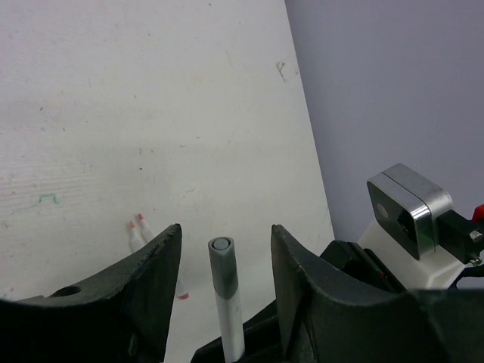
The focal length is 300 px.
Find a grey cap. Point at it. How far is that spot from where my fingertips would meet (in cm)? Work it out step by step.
Where the fingertips would meet: at (230, 232), depth ≈ 14.8 cm
Grey cap: at (221, 246), depth ≈ 13.1 cm
Ahead = object depth - fingertip depth = 13.1 - 14.8 = -1.7 cm
Right of the fingertips ≈ -0.3 cm
Down from the fingertips ≈ 0.3 cm
Total distance = √(ahead² + right² + down²) = √((-1.7)² + (-0.3)² + 0.3²) = 1.8 cm
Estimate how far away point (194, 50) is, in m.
0.432
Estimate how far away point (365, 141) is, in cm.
66.6
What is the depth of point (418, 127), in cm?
60.0
